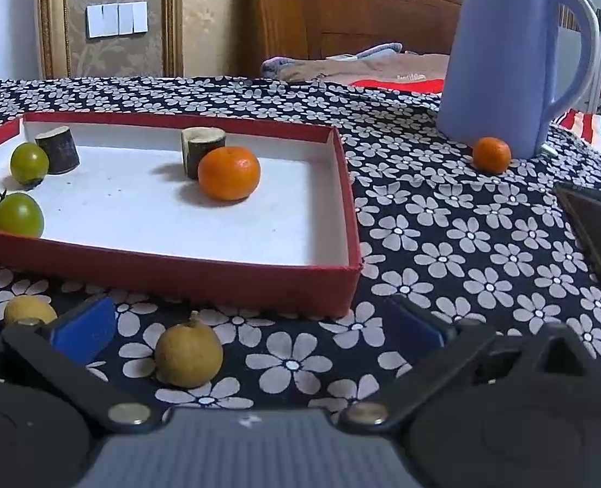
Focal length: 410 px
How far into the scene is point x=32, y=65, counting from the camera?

approx. 0.859 meters

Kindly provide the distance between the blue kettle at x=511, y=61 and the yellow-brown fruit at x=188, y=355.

approx. 0.459 meters

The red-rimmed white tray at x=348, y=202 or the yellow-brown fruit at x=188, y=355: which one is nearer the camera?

the yellow-brown fruit

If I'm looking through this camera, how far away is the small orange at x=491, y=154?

approx. 0.381 meters

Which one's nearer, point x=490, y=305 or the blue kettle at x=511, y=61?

point x=490, y=305

